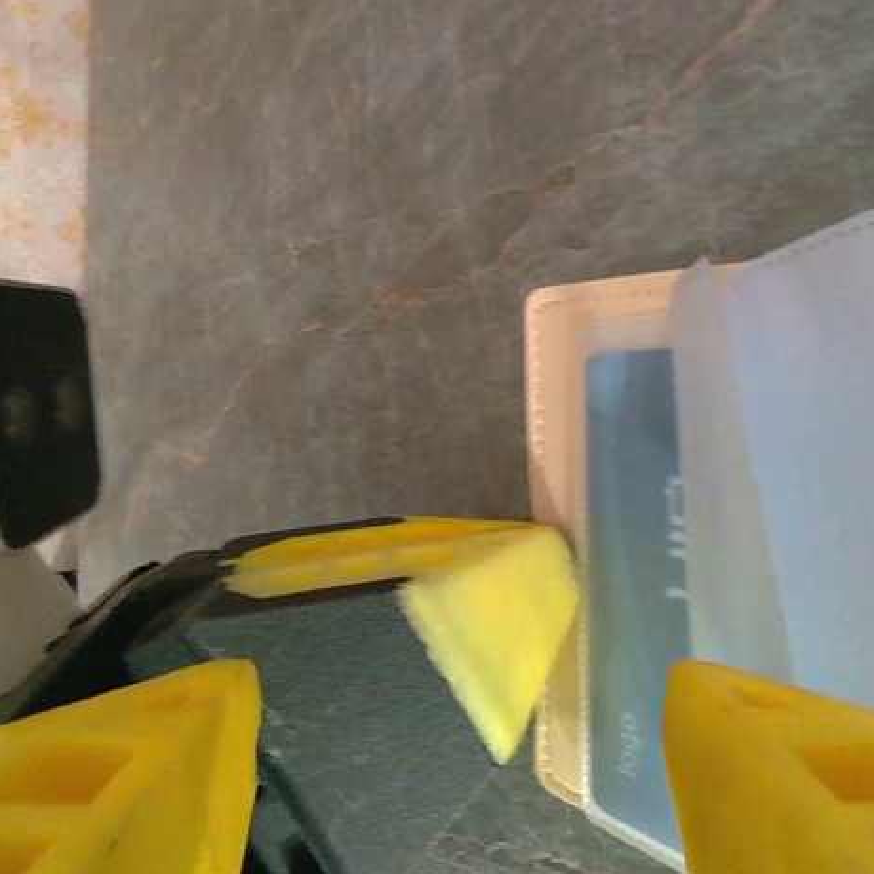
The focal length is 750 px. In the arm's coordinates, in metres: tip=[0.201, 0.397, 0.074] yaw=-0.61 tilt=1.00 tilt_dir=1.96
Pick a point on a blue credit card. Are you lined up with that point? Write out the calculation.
Blue credit card: pixel (636, 526)
Spot straight below the gripper: (690, 633)
Offset right in the picture: about -0.011 m
Offset up in the picture: about 0.016 m
Picture right, in the arm's axes = (cos(yaw), sin(yaw)) = (cos(-0.61), sin(-0.61)) = (0.820, -0.573)
Picture up, in the arm's axes = (-sin(yaw), cos(yaw)) = (0.573, 0.820)
Move = offset right * picture right + offset up * picture up = -0.011 * (0.820, -0.573) + 0.016 * (0.573, 0.820) = (0.000, 0.019) m
Goal = tip + move = (0.201, 0.397) + (0.000, 0.019) = (0.201, 0.416) m
Distance to move = sqrt(0.000^2 + 0.019^2) = 0.019 m
Lined up (within 0.02 m)? 0.019 < 0.02, so yes
